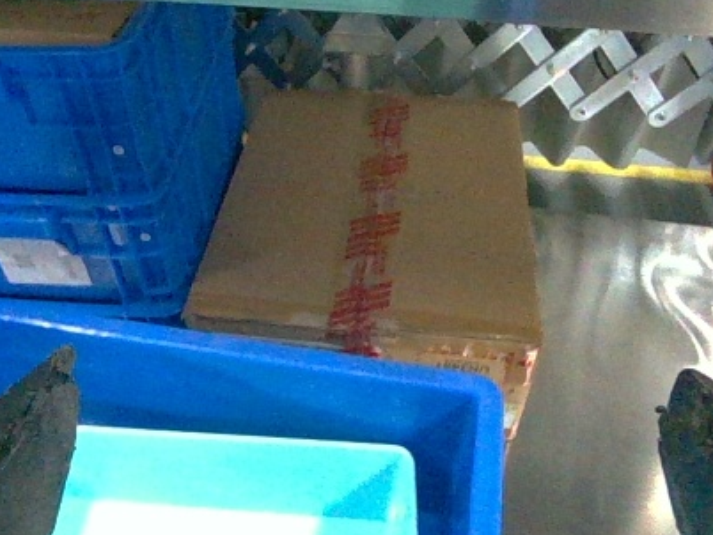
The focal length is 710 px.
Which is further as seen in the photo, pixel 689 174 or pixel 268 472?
pixel 689 174

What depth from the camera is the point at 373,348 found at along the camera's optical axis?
0.740 metres

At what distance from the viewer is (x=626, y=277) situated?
1.038m

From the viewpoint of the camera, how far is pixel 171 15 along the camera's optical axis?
66.7cm

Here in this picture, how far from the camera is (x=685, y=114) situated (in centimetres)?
109.0

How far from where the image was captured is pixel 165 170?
27.20 inches

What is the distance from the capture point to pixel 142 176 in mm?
649

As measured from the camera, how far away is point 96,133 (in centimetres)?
61.5

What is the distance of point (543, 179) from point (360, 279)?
0.521 metres

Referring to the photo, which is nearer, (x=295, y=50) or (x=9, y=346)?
(x=9, y=346)

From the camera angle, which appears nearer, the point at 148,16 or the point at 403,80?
the point at 148,16

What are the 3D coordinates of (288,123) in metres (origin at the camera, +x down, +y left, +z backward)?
(-0.205, 0.097, -0.989)

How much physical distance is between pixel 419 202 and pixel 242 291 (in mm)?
257

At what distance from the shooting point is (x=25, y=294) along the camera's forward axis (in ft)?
2.517

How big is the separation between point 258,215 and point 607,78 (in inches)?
22.42

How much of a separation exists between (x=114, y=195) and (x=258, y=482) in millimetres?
302

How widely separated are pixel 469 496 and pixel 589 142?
834 mm

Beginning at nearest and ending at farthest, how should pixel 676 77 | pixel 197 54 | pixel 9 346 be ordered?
pixel 9 346 < pixel 197 54 < pixel 676 77

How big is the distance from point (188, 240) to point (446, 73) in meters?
0.507

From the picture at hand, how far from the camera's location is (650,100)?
105.5 cm

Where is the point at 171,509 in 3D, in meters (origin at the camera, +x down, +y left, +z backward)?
(0.201, 0.155, -0.592)

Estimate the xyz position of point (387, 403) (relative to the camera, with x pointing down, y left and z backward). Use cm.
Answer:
(9.5, -2.1, -50.9)

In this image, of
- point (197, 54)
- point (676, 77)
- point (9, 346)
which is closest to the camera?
point (9, 346)
